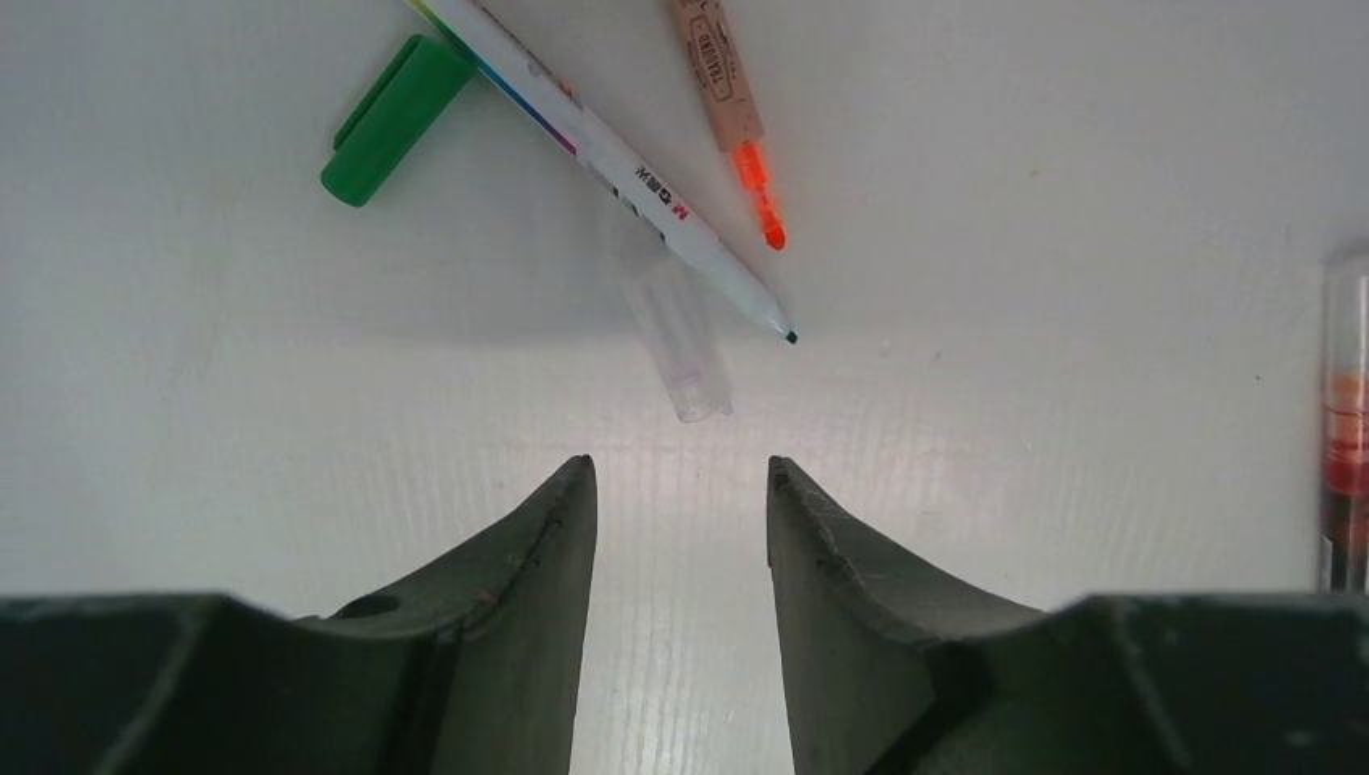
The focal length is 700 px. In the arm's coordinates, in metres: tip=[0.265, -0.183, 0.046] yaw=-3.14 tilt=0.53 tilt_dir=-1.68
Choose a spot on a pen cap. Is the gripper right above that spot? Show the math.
Pen cap: pixel (662, 294)
Where the gripper would land: (672, 407)
Error right in the image: about -0.003 m
Error up in the image: about 0.030 m
Image right, in the arm's axes = (cos(yaw), sin(yaw)) = (cos(-3.14), sin(-3.14)) = (-1.000, -0.002)
Image up, in the arm's axes = (-sin(yaw), cos(yaw)) = (0.002, -1.000)
Move = error right * image right + error up * image up = -0.003 * (-1.000, -0.002) + 0.030 * (0.002, -1.000) = (0.003, -0.030) m
Goal = tip + move = (0.265, -0.183) + (0.003, -0.030) = (0.268, -0.213) m
Length of the move = sqrt(0.003^2 + (-0.030)^2) = 0.030 m
Lined up (within 0.02 m)? 0.030 >= 0.02, so no
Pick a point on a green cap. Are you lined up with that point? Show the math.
Green cap: pixel (425, 76)
Where the gripper would land: (672, 407)
Error right in the image: about -0.053 m
Error up in the image: about 0.080 m
Image right, in the arm's axes = (cos(yaw), sin(yaw)) = (cos(-3.14), sin(-3.14)) = (-1.000, -0.002)
Image up, in the arm's axes = (-sin(yaw), cos(yaw)) = (0.002, -1.000)
Move = error right * image right + error up * image up = -0.053 * (-1.000, -0.002) + 0.080 * (0.002, -1.000) = (0.053, -0.080) m
Goal = tip + move = (0.265, -0.183) + (0.053, -0.080) = (0.318, -0.263) m
Length of the move = sqrt(0.053^2 + (-0.080)^2) = 0.096 m
Lined up (within 0.02 m)? 0.096 >= 0.02, so no
